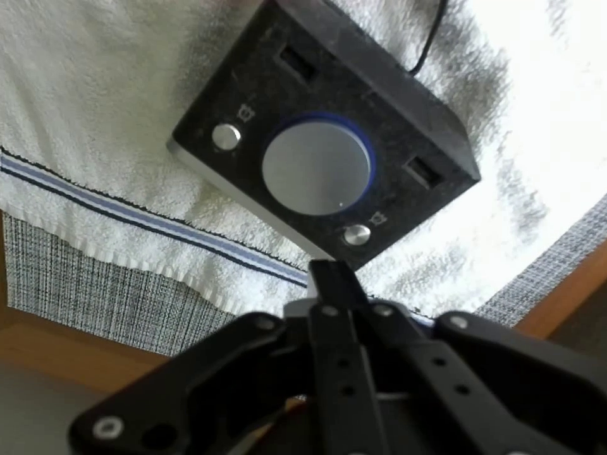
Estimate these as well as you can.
How far is the clock at column 325, row 133 located from the towel at column 107, row 114? Tell me briefly.
About 13.4 cm.

In the real world, how wide is the dial? Tell me briefly.
Maybe 3.9 cm.

Could you check which is nearer to the camera, the clock or the towel? Answer in a sentence.
The closer one is the clock.

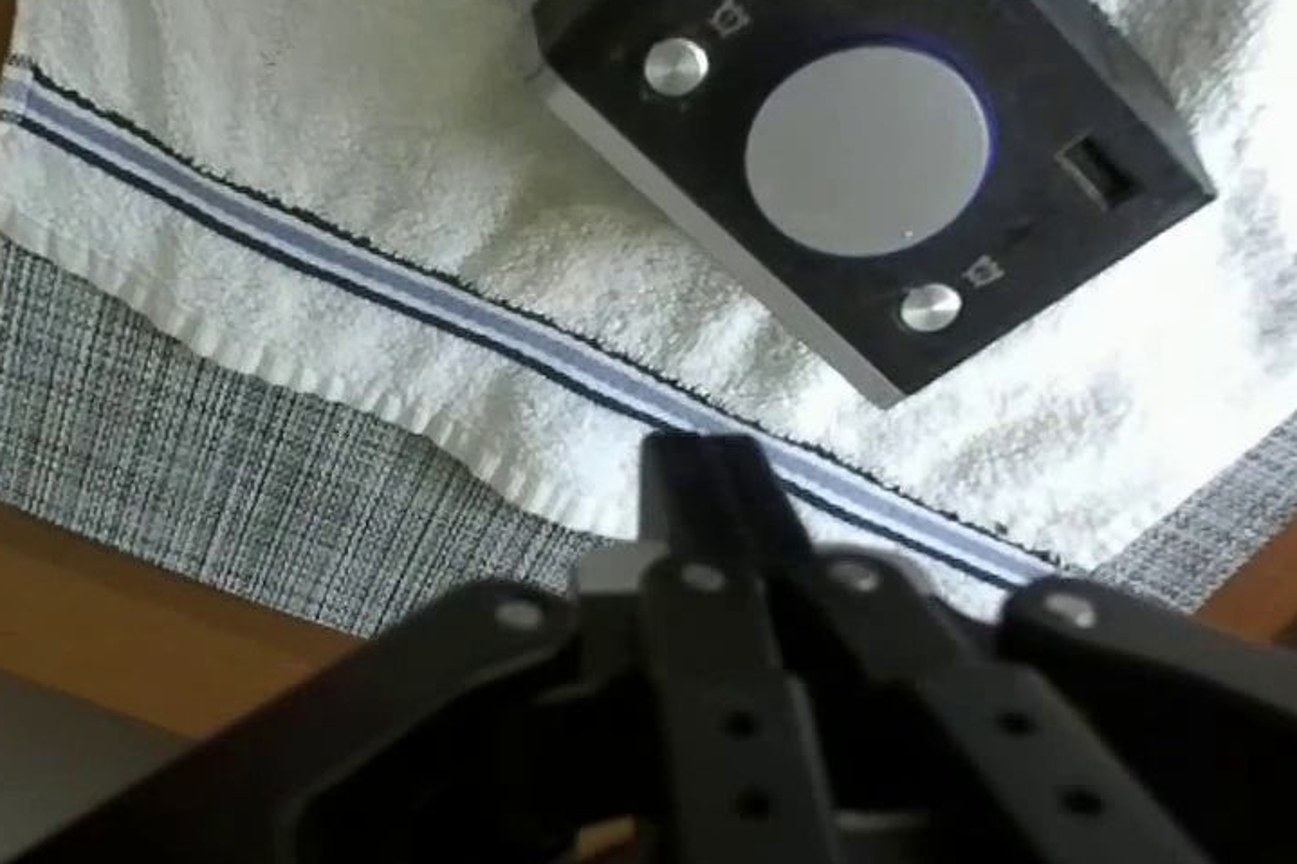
In the real world, how wide is the big round button? Tell me briefly.
Maybe 4.0 cm.

